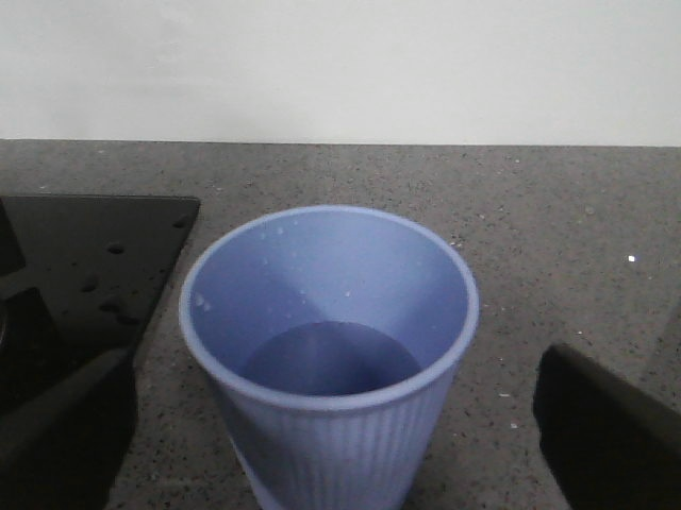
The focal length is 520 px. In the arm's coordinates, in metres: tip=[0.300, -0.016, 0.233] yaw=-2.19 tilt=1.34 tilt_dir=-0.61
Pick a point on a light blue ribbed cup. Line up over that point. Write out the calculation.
Light blue ribbed cup: pixel (320, 265)
Where the gripper would land: (349, 412)
Offset right in the picture: about -0.009 m
Offset up in the picture: about 0.077 m
Picture right, in the arm's axes = (cos(yaw), sin(yaw)) = (cos(-2.19), sin(-2.19)) = (-0.580, -0.814)
Picture up, in the arm's axes = (-sin(yaw), cos(yaw)) = (0.814, -0.580)
Move = offset right * picture right + offset up * picture up = -0.009 * (-0.580, -0.814) + 0.077 * (0.814, -0.580) = (0.068, -0.037) m
Goal = tip + move = (0.300, -0.016) + (0.068, -0.037) = (0.368, -0.053) m
Distance to move = sqrt(0.068^2 + (-0.037)^2) = 0.077 m
Already lined up (within 0.02 m)? 0.077 >= 0.02, so no
